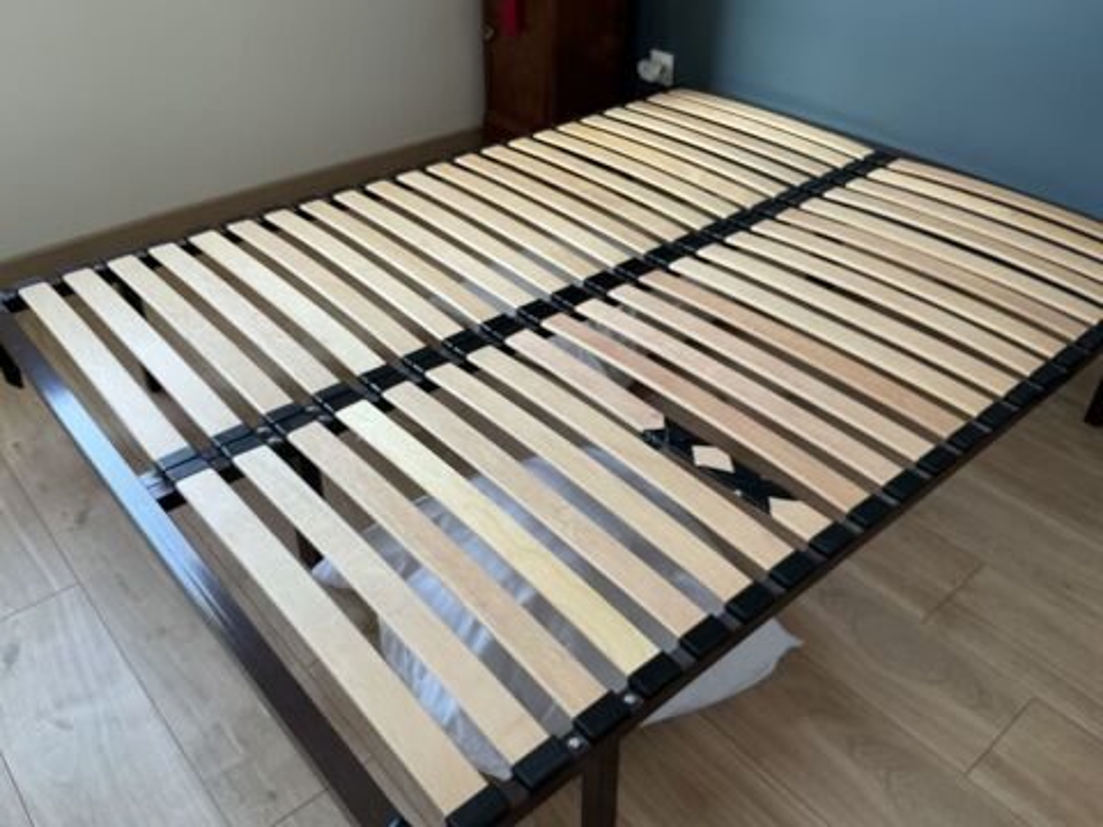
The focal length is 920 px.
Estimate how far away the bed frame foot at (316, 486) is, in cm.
149.2
